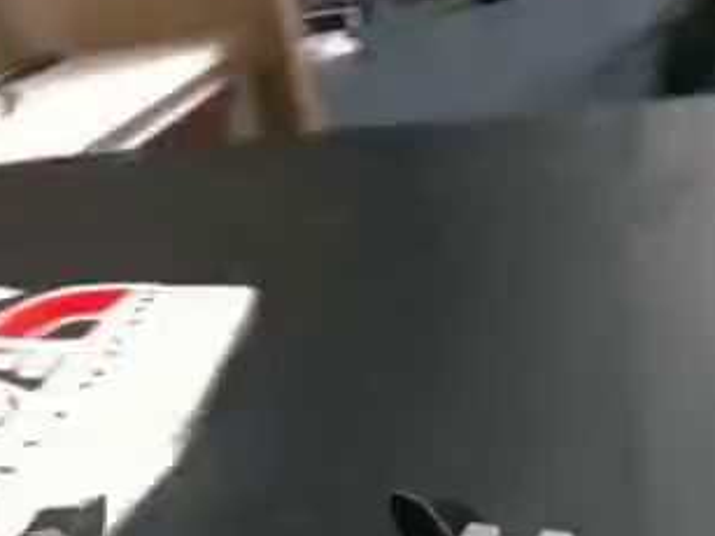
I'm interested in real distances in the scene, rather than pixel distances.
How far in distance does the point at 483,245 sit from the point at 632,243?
6.8 centimetres

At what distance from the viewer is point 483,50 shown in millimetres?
4176

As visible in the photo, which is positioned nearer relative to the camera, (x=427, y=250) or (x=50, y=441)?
(x=50, y=441)

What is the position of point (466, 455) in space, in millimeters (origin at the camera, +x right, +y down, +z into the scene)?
(37, 65, 270)

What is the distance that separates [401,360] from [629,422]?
0.300 feet

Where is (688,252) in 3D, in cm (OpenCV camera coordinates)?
(14.3, -0.6, 36.9)

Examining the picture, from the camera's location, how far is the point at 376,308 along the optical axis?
0.370 metres

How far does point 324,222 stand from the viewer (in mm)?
472

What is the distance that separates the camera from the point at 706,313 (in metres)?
0.324

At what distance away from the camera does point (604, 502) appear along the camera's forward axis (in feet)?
0.796

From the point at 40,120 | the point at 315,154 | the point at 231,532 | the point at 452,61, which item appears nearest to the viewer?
the point at 231,532

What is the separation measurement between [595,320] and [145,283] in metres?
0.247

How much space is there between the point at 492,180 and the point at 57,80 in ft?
3.244

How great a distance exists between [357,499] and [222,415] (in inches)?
3.11

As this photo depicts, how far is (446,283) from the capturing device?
382 mm

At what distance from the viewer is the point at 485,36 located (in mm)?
4406

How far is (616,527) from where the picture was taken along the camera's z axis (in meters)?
0.234

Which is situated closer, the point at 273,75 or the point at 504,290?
the point at 504,290

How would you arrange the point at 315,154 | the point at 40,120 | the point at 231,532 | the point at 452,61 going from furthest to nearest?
the point at 452,61
the point at 40,120
the point at 315,154
the point at 231,532

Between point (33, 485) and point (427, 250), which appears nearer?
point (33, 485)

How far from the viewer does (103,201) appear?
58.6 cm

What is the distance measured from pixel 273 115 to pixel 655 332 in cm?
99.9

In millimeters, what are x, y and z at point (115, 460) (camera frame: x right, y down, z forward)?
(-96, 76, 285)
